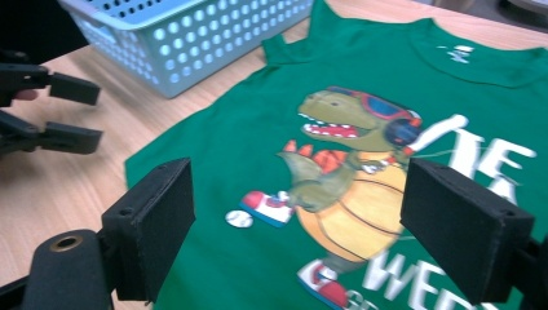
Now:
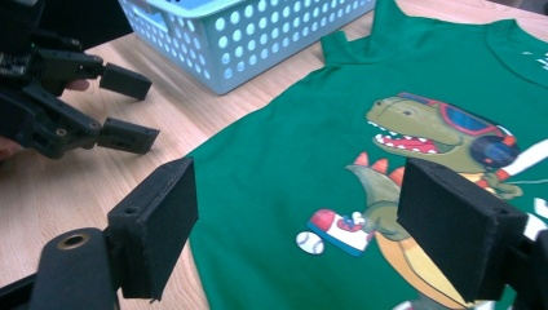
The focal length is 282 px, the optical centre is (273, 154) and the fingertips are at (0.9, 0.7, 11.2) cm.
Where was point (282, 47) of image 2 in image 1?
[226, 51]
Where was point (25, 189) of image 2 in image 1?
out of view
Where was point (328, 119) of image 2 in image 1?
[265, 113]
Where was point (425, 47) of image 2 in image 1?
[356, 45]
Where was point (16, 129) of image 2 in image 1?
out of view
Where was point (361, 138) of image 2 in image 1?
[291, 128]
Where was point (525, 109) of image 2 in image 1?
[433, 94]
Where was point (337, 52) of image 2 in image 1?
[277, 53]
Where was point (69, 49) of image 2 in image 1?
[14, 61]
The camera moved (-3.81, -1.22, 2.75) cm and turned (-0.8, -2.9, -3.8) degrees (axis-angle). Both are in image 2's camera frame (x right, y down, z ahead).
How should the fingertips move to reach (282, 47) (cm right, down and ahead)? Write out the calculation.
In image 1: (226, 51)
Lens distortion: small
Without the rotation = (226, 51) rotated by (0.8, 2.9, 3.8) degrees = (247, 45)
Disparity in x = 247 − 282 = -35 px
Pixels from centre = 247 − 273 = -26 px
Depth = (focal length × move right − pixels from centre × move ahead) ÷ disparity = (282 × (-3.81) − (-26) × 2.75) ÷ (-35) = (-1074.42 − (-71.5)) ÷ (-35) = -1002.92 ÷ (-35) = 28.7 cm
Right of the camera = (x − centre x) × depth ÷ focal length = (282 − 273) × 28.7 ÷ 282 = 0.9 cm
Down from the camera = (y − centre y) × depth ÷ focal length = (47 − 154) × 28.7 ÷ 282 = -10.9 cm
Offset = (right, down, depth) − fingertips = (0.9, -10.9, 28.7) − (0.9, 0.7, 11.2) = (0.0, -11.6, 17.5) cm
Is that point where the fingertips would close? no
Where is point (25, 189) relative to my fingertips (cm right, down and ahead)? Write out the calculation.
In image 1: out of view, so can't triangulate
Estimated depth ≈ 21.6 cm
Right of the camera ≈ -19.2 cm
Down from the camera ≈ 2.7 cm
Offset = (right, down, depth) − fingertips = (-19.2, 2.7, 21.6) − (0.9, 0.7, 11.2) = (-20.1, 2.0, 10.4) cm
Is that point where the fingertips would close? no
